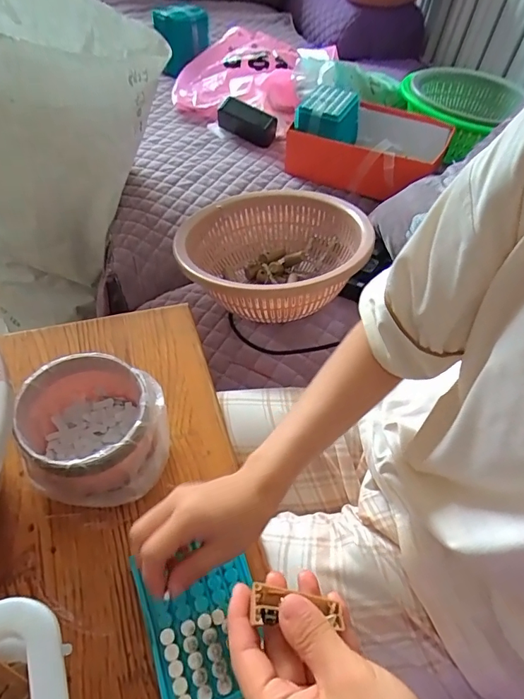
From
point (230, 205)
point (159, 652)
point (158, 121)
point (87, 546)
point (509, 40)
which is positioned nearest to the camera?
point (159, 652)

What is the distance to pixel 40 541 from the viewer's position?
1.361 ft

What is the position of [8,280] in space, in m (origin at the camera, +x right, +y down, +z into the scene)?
(-0.550, -0.149, 0.989)

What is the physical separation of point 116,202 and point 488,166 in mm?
730

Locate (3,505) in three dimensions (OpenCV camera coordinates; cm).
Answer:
(-24.6, 14.8, 43.4)

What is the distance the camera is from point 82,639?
37.3cm

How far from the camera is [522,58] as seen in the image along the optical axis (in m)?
1.088

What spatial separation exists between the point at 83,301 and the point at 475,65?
3.828 feet

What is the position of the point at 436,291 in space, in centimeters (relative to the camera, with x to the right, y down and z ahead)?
(12.8, -4.3, 33.6)

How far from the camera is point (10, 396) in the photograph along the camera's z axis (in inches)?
14.39

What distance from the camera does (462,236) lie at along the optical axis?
0.303 meters

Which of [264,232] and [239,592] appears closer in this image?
[239,592]

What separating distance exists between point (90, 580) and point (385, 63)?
4.959ft

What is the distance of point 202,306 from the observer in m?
0.730

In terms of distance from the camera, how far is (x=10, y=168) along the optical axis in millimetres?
766

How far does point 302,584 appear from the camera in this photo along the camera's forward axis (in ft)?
0.847

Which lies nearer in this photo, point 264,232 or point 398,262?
point 398,262

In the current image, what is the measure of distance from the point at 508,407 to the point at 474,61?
49.90 inches

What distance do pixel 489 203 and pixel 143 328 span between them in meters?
0.415

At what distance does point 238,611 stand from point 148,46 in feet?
2.840

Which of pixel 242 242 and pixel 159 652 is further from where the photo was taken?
pixel 242 242

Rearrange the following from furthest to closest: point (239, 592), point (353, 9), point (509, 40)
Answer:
1. point (353, 9)
2. point (509, 40)
3. point (239, 592)

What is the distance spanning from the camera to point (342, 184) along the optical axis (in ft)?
2.787
